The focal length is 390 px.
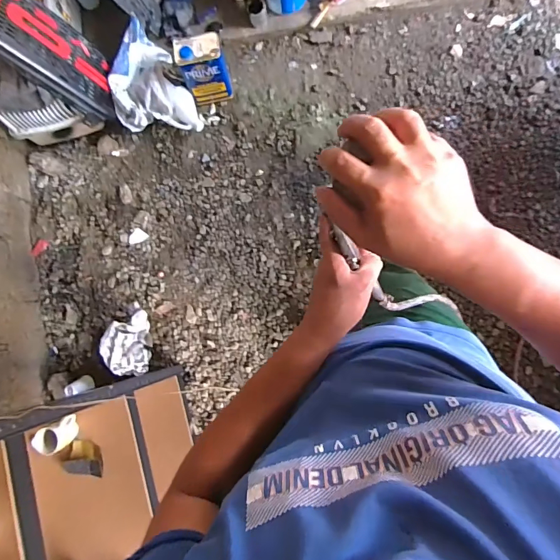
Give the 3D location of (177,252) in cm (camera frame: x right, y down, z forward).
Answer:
(-43.5, -11.6, 159.5)

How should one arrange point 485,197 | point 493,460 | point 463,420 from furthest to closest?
point 485,197
point 463,420
point 493,460

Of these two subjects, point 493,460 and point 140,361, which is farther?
point 140,361

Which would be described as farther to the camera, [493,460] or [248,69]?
[248,69]

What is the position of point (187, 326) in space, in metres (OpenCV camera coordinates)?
(-0.383, 0.188, 1.561)

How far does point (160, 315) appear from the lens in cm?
156.2

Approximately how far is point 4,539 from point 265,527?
0.745 m

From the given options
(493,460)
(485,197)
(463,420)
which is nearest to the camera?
(493,460)

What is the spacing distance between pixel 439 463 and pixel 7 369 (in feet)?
5.591

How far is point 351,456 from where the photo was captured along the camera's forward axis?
31.6 cm

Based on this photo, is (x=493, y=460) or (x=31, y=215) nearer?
(x=493, y=460)

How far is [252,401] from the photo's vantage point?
43.0cm

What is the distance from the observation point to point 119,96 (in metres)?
1.506

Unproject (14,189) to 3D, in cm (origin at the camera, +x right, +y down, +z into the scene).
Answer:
(-111.9, -38.2, 154.5)

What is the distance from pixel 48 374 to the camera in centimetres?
168.0

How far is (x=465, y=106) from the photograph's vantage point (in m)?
1.514

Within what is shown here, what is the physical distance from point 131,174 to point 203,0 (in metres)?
0.887

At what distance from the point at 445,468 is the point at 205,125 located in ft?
5.241

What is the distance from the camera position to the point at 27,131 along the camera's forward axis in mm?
1491

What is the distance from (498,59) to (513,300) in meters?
1.627

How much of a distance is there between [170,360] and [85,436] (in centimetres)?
45.7

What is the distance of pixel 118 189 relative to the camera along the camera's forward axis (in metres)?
1.584

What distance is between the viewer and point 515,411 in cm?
28.8
